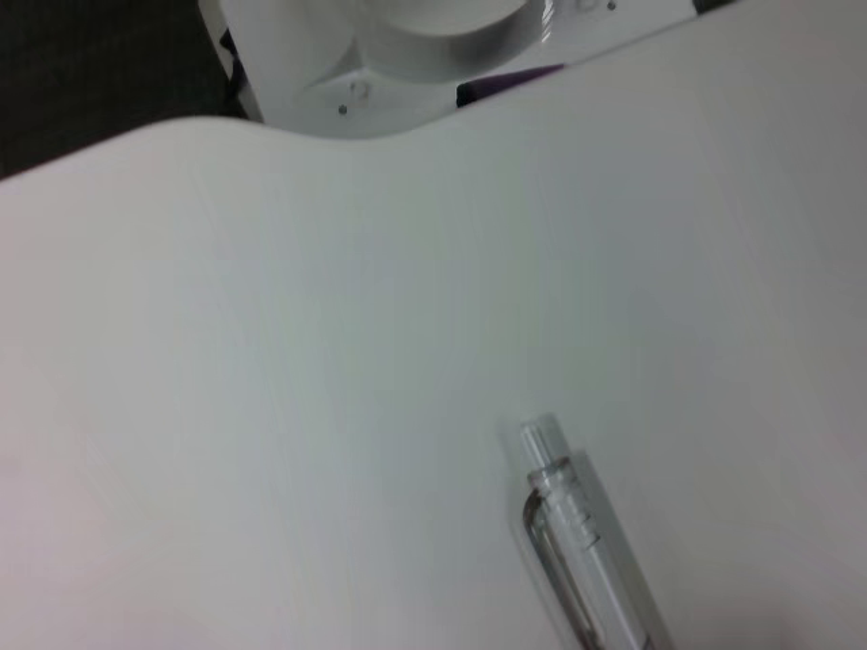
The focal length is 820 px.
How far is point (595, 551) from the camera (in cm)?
19.0
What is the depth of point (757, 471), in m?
0.194
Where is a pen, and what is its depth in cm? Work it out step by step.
Position in the image: (584, 542)
Edge pixels: (539, 557), (598, 532)
Size in pixels = √((598 − 539)² + (557 − 532)²) = 64 px
Physical size ≈ 1.5 cm
Distance = focal length × physical size / size in pixels = 820 × 1.5 / 64 = 19.2 cm
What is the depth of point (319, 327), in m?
0.200
